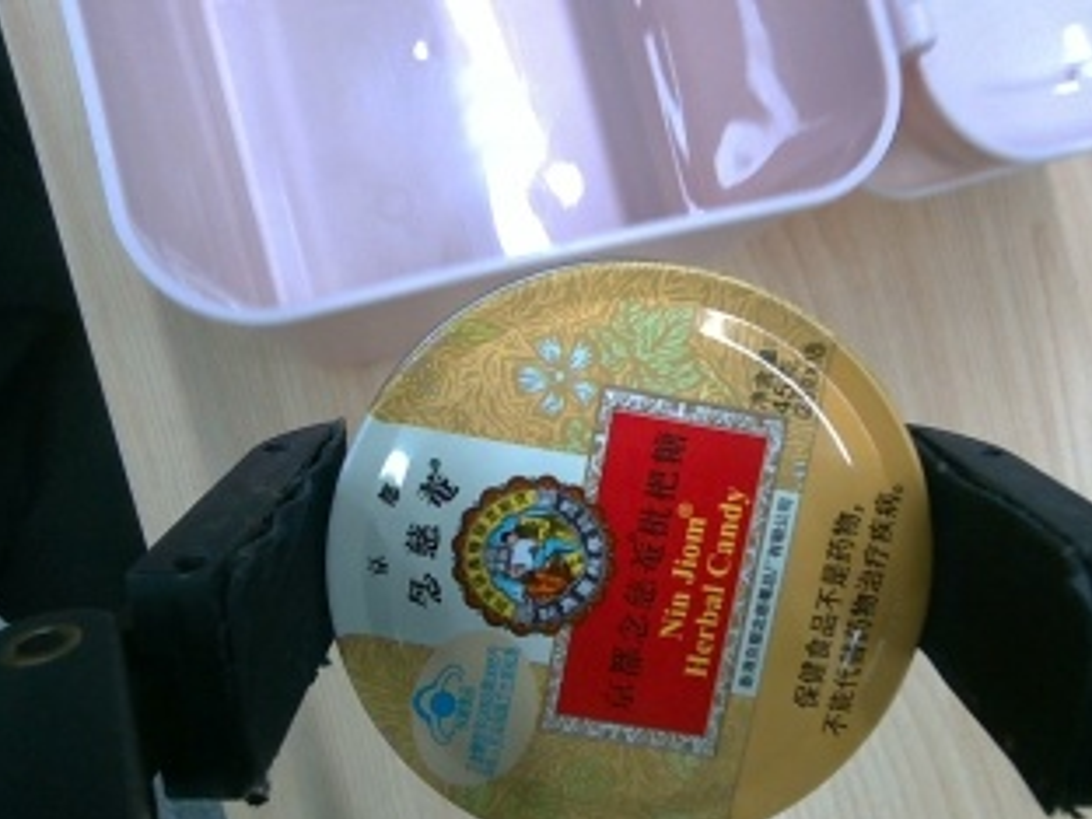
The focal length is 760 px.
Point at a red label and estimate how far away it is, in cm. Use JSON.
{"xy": [684, 467], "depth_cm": 8.2}
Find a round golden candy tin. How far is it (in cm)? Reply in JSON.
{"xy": [631, 512], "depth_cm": 8.2}
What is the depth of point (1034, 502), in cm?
7.4
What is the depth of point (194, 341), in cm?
25.5
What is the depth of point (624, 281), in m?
0.080
